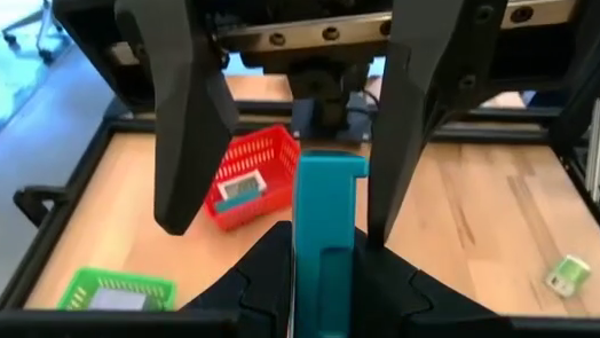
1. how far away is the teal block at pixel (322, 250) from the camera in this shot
The estimated depth of the teal block at pixel (322, 250) from the camera is 8.4 cm.
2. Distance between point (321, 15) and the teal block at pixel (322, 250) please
Taking depth into account, point (321, 15) and the teal block at pixel (322, 250) are 9.0 cm apart.
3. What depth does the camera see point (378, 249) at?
Point (378, 249) lies at roughly 8.6 cm from the camera.
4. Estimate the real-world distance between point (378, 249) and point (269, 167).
The real-world distance between point (378, 249) and point (269, 167) is approximately 47.2 cm.
